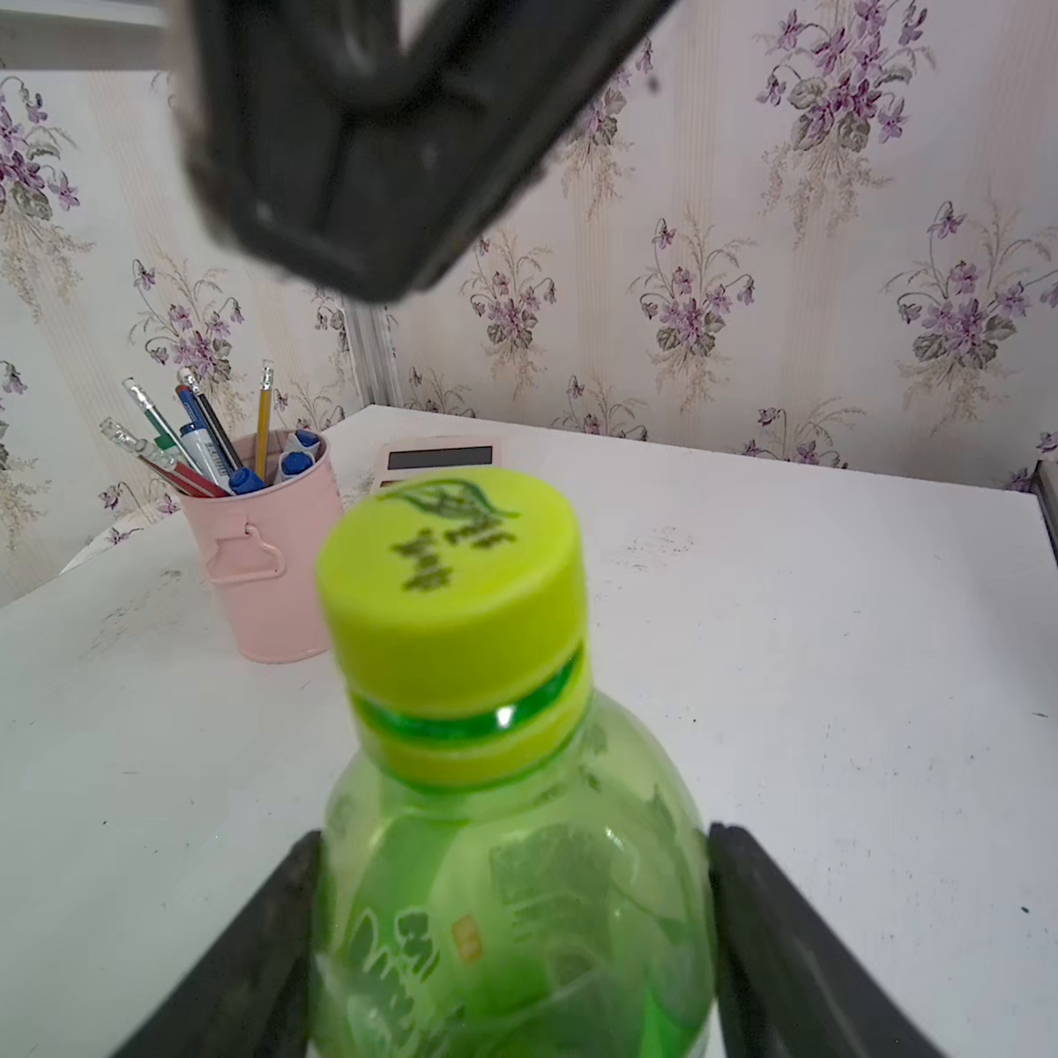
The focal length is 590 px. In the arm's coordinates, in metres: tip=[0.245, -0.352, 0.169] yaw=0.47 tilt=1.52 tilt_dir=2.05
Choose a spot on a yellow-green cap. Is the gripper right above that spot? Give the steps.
Yellow-green cap: pixel (452, 588)
Spot straight below the gripper: (529, 857)
Gap right in the picture ≈ -0.004 m
Gap up in the picture ≈ -0.006 m (measured in the arm's xy plane; from this camera angle, the point appears above the landing spot)
Picture right, in the arm's axes = (cos(yaw), sin(yaw)) = (cos(0.47), sin(0.47)) = (0.892, 0.453)
Picture up, in the arm's axes = (-sin(yaw), cos(yaw)) = (-0.453, 0.892)
Move = gap right × picture right + gap up × picture up = -0.004 × (0.892, 0.453) + (-0.006) × (-0.453, 0.892) = (-0.001, -0.007) m
New position = tip + move = (0.245, -0.352) + (-0.001, -0.007) = (0.244, -0.359) m
Length of the move = √((-0.001)² + (-0.007)²) = 0.007 m
Lined up (within 0.02 m)? 0.007 < 0.02, so yes
